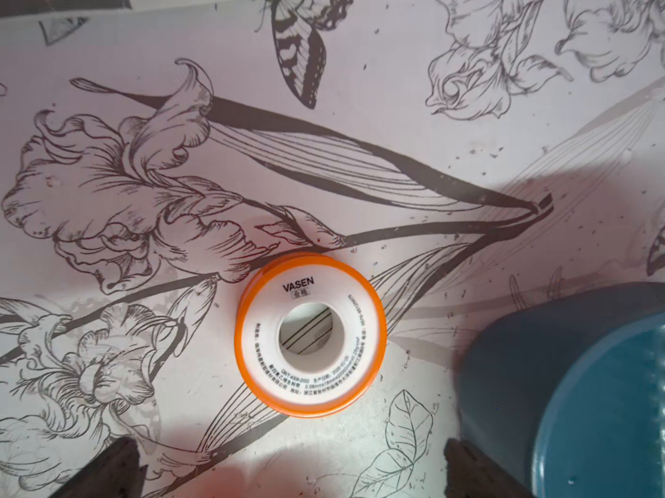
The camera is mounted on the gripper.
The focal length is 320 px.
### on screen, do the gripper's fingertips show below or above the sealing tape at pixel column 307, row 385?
below

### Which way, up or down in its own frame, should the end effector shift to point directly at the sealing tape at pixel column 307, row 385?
down

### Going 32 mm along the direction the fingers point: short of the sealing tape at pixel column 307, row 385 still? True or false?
true

